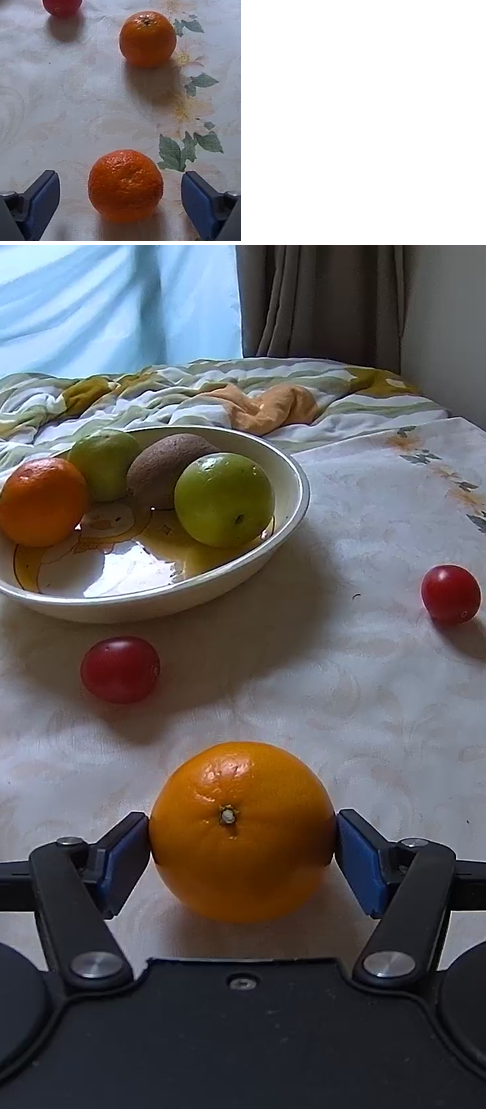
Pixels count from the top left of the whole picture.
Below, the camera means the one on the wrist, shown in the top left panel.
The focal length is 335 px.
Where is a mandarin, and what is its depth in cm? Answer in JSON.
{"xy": [125, 185], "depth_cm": 14.2}
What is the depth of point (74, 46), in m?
0.230
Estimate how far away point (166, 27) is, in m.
0.199
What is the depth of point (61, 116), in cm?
19.7
